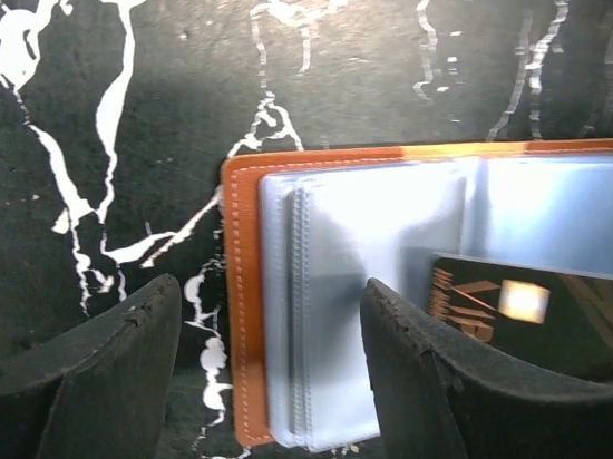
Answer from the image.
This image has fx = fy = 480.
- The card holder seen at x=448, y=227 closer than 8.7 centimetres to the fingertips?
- yes
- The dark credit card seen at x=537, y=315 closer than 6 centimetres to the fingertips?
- no
